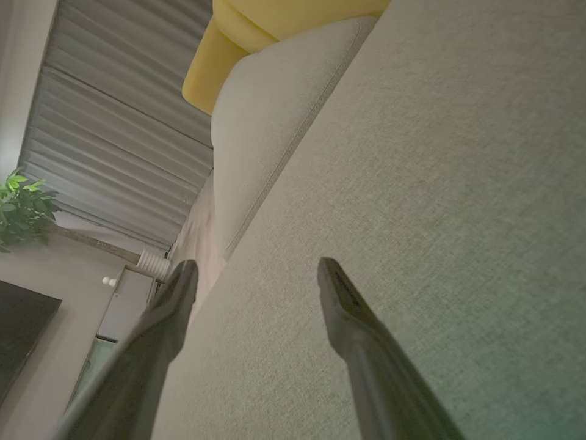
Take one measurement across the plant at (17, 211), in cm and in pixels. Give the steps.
Physical span ≈ 81.4 cm
Edge pixels: (3, 252), (29, 179)
Apparent span = √((29 - 3)² + (252 - 179)²) = 77 px
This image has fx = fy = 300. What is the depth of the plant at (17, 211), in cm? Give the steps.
Depth = focal length · physical span / apparent span = 300 · 81.4 / 77 = 317.1 cm
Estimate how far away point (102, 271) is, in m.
3.378
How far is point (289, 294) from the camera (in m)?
0.251
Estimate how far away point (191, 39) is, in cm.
314.1
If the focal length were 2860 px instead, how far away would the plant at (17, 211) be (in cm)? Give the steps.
Depth = focal length · physical span / apparent span = 2860 · 81.4 / 77 = 3023.4 cm
